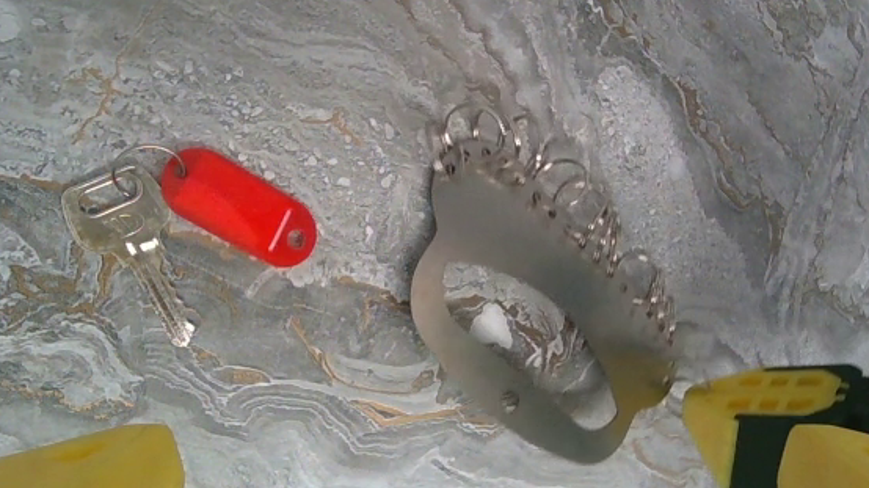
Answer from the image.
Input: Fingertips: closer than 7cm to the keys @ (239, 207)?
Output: Nope
